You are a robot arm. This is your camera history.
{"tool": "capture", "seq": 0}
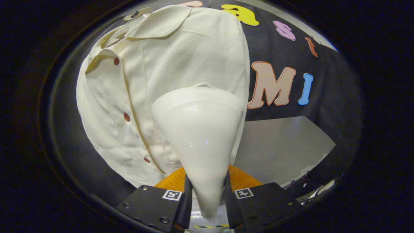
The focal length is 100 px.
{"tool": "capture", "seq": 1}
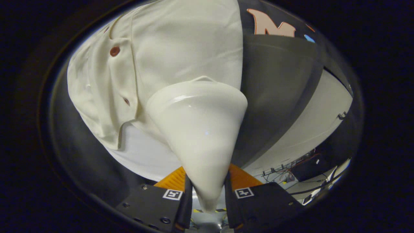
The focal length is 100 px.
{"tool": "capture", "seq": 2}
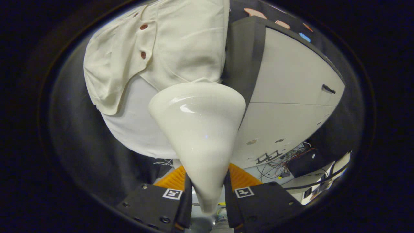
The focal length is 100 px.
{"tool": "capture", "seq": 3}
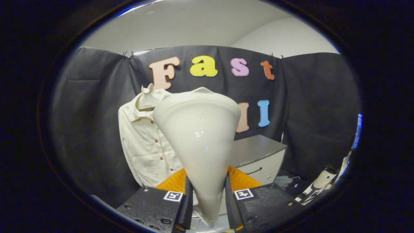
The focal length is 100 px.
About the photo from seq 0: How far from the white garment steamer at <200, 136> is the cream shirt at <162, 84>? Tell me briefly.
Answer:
About 8.7 cm.
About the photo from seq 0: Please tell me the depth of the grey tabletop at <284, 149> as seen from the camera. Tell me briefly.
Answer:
About 27.4 cm.
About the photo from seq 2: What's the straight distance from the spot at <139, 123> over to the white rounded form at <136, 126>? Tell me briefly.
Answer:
Roughly 2.4 cm.
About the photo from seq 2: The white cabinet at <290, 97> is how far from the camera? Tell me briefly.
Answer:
Close to 14.8 cm.
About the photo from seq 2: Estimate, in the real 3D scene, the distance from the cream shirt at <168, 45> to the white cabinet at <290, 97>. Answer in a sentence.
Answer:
They're about 22.6 cm apart.
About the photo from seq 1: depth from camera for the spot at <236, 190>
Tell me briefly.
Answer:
Roughly 7.0 cm.
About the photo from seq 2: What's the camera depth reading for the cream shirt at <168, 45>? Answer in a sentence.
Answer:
The cream shirt at <168, 45> sits about 9.6 cm away.
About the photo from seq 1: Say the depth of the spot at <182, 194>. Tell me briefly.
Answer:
About 6.6 cm.
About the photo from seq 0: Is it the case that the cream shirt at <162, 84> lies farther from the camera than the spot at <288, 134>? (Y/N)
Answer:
N
